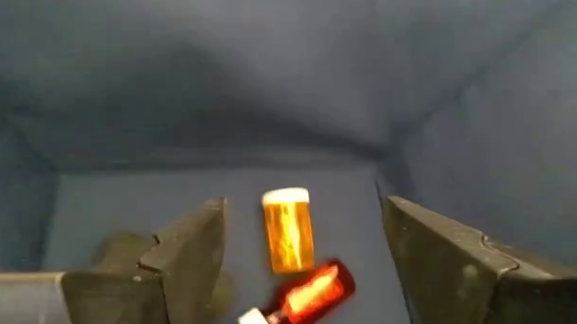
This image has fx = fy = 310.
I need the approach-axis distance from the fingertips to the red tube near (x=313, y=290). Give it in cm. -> 11.7cm or so.
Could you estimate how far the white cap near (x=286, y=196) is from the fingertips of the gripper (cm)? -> Estimated at 19.3cm.
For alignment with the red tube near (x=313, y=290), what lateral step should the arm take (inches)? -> 0.9in to the right, approximately.
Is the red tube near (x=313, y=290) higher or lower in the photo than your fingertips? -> In the photo, the red tube near (x=313, y=290) appears lower than the fingertips.
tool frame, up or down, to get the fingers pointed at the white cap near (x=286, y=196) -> Move down.
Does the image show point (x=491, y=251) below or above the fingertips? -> Point (x=491, y=251) appears below the fingertips in the image.
